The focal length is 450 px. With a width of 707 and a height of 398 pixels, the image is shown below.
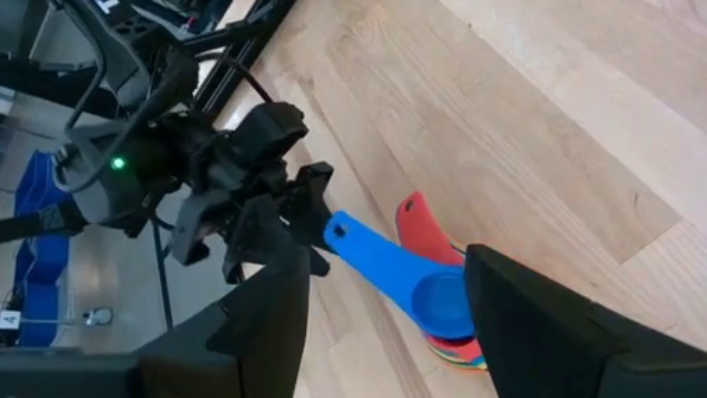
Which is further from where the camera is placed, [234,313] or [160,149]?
[160,149]

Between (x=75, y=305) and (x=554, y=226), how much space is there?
11.613ft

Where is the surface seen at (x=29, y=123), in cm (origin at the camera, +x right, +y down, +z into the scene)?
(-304.7, -71.4, 408.1)

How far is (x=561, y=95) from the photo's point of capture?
0.37 meters

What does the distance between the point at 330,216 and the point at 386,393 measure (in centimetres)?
17.7

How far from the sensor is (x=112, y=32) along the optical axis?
1.212 feet

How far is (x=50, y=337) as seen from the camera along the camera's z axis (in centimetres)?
288.9

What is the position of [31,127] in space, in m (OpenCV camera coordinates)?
(-3.047, -0.678, 4.101)

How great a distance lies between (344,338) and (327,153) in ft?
0.71

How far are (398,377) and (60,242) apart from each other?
3.45m

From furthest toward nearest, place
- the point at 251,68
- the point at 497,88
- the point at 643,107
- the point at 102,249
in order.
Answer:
the point at 102,249 → the point at 251,68 → the point at 497,88 → the point at 643,107

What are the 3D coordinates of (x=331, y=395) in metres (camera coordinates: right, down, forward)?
(-0.023, 0.204, 0.469)

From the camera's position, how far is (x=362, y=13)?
0.56 metres

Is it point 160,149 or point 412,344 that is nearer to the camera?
point 160,149

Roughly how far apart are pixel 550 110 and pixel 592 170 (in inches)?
2.46

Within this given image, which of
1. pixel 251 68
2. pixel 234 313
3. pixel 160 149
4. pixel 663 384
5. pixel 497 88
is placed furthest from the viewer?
pixel 251 68

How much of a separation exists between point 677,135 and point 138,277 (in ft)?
10.00

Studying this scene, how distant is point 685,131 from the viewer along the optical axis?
30.4cm

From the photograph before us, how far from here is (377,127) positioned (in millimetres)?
500

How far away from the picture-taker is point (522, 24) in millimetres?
403

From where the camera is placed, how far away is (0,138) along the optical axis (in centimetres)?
360.3

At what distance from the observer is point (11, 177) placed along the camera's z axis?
11.491 ft

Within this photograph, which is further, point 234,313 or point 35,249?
point 35,249
